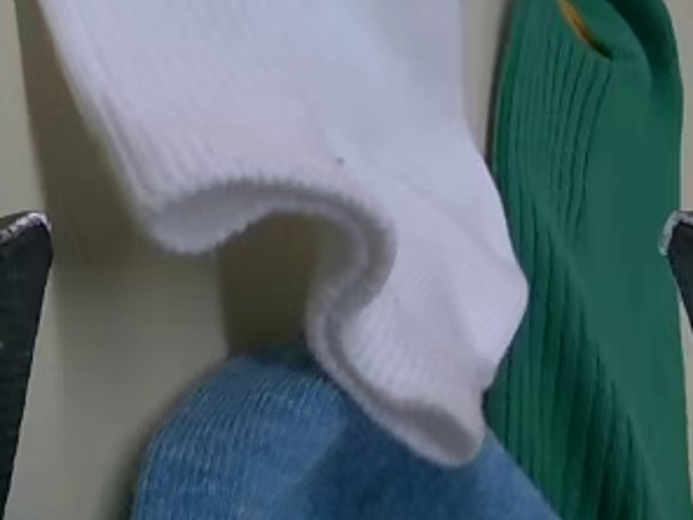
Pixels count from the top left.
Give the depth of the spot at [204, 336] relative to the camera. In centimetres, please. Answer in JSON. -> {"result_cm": 12.9}
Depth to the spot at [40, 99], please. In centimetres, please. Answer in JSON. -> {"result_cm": 11.5}
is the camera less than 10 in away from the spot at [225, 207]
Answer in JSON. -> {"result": true}
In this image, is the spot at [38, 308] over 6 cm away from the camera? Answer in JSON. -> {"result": true}
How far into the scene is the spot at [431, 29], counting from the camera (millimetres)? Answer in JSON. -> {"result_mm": 165}
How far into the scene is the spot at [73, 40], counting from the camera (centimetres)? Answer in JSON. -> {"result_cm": 10.9}
